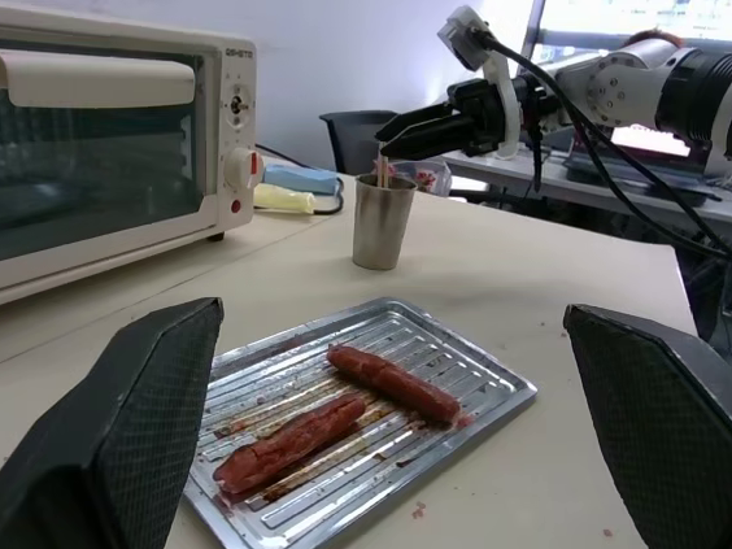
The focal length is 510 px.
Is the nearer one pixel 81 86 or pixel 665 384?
pixel 665 384

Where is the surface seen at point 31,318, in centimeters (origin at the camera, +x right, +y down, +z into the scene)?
(-23.7, 3.1, 35.7)

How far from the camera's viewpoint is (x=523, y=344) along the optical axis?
1.330 feet

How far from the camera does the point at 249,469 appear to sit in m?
0.231

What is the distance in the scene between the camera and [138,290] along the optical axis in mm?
416

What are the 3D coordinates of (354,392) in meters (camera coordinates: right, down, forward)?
(-0.007, 0.073, 0.316)

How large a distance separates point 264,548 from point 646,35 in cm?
46.8

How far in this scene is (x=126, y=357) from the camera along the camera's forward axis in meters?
0.069

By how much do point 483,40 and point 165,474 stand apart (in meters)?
0.401

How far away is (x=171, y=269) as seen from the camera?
1.510ft

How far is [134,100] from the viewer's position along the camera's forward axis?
1.037ft

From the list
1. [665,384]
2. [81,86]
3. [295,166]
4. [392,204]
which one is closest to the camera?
[665,384]

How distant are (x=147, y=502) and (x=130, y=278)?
407mm

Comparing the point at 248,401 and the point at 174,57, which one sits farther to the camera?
the point at 174,57

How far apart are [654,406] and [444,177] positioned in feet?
3.907

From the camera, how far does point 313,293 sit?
451mm

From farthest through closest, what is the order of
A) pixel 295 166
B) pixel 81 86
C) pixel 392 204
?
pixel 295 166 → pixel 392 204 → pixel 81 86

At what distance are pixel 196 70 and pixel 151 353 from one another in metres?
0.391

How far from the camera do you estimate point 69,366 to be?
31.2 centimetres

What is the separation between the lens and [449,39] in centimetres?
39.9

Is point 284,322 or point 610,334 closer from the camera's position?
point 610,334

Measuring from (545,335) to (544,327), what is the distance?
1.3cm

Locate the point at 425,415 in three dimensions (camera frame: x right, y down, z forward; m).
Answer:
(0.035, 0.085, 0.304)
